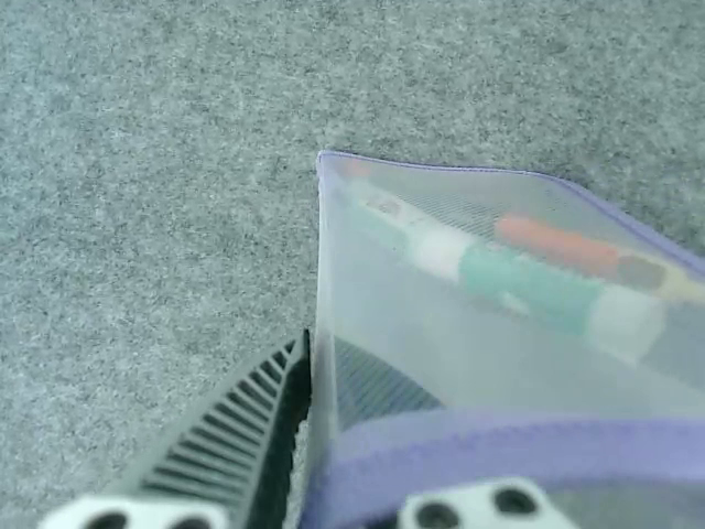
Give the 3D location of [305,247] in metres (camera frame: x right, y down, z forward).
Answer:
(-0.024, -0.009, 0.264)

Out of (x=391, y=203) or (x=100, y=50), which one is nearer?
(x=391, y=203)

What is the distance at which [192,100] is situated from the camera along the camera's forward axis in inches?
11.06

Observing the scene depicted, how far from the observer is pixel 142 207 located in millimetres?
272

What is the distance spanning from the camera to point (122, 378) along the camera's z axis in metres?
0.257

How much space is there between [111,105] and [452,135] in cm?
19.2

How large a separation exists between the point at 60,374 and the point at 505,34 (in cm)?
30.1

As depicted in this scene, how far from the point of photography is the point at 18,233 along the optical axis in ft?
0.892

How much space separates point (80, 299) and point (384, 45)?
0.709 feet

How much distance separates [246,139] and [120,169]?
2.80 inches

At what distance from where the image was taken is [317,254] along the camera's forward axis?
10.35 inches

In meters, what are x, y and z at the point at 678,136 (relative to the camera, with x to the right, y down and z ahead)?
(0.174, -0.068, 0.266)

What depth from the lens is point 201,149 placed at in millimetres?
276

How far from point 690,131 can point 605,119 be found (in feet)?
0.147

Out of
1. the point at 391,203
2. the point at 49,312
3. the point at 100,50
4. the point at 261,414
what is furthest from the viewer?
the point at 100,50

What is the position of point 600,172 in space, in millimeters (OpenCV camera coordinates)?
(132, -49, 264)

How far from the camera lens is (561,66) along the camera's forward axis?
0.902ft

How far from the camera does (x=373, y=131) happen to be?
10.74 inches

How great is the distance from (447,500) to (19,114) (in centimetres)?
31.8

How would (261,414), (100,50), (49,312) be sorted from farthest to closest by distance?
(100,50)
(49,312)
(261,414)

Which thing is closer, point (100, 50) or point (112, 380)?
point (112, 380)

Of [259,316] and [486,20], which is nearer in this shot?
[259,316]

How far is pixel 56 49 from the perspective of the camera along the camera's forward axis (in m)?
0.290
